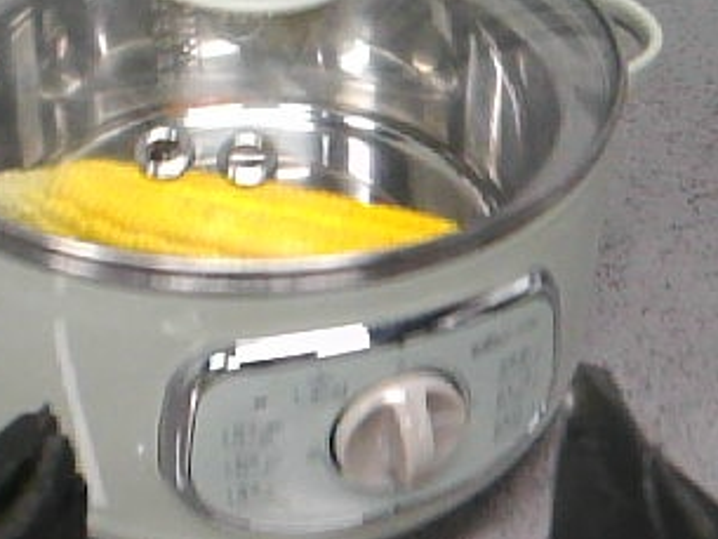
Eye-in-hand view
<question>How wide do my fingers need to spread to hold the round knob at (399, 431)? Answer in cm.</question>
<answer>Best guess: 3.9 centimeters.</answer>
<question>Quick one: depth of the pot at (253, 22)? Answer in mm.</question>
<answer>About 327 millimeters.</answer>
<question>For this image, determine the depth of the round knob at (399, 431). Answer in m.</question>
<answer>That's 0.300 meters.</answer>
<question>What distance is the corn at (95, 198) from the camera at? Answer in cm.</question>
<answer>It's about 37.9 centimeters away.</answer>
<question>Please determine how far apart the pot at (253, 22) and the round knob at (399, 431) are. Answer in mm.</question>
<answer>approx 121 millimeters</answer>
